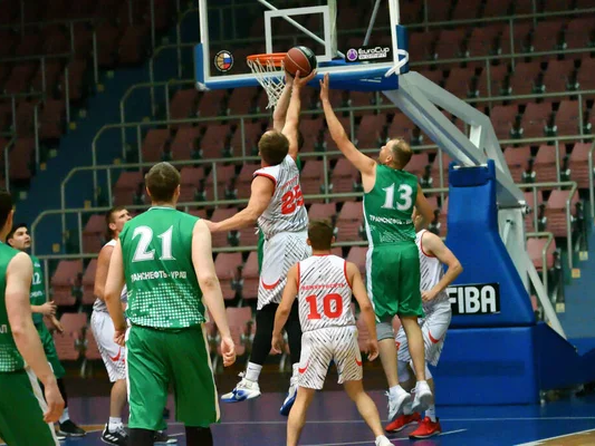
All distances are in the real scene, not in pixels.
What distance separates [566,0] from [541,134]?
4.42 meters

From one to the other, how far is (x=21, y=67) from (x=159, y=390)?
22.3m

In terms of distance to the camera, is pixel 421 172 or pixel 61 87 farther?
pixel 61 87

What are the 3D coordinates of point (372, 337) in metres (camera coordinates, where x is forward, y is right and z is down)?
(12.94, 0.48, 0.73)

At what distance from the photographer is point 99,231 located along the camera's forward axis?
2742cm

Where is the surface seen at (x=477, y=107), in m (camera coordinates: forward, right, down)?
(27.53, 2.45, -1.58)

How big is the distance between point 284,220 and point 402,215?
1526mm

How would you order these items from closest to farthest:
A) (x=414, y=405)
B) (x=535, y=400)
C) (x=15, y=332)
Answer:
(x=15, y=332)
(x=414, y=405)
(x=535, y=400)

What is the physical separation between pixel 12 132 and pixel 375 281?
15.4 m

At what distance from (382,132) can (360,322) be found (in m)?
4.30

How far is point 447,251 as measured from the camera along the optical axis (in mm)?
16940

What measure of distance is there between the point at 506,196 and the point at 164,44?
1454 centimetres

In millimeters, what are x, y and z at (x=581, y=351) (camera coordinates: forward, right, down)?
(20026, 2817, 1281)

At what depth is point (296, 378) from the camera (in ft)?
44.3

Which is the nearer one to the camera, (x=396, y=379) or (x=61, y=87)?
(x=396, y=379)

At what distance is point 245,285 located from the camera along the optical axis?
25397 mm

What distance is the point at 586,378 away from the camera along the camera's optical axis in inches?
779

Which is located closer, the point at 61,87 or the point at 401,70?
the point at 401,70

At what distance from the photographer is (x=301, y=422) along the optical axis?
12772mm

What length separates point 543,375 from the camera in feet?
61.2

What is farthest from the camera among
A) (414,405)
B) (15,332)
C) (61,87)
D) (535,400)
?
(61,87)

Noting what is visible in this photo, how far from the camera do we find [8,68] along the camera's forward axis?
1302 inches

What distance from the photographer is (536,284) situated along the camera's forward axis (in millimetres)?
19904
